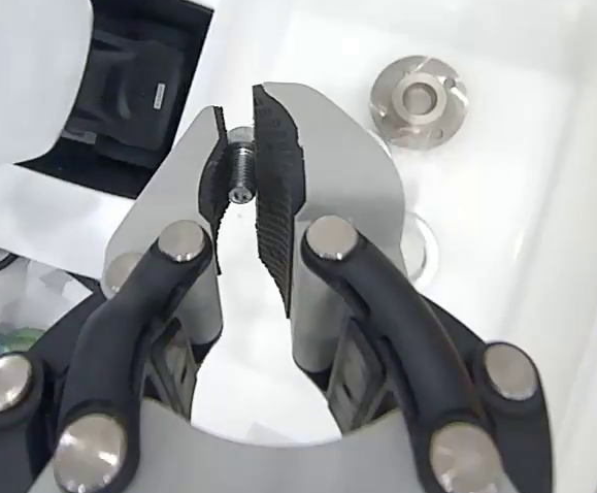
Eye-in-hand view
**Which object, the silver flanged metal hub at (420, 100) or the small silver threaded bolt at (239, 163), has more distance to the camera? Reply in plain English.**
I'd go with the silver flanged metal hub.

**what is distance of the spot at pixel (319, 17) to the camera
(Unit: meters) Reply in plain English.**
That's 0.291 metres.

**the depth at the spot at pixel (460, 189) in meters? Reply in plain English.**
It's about 0.295 metres away.

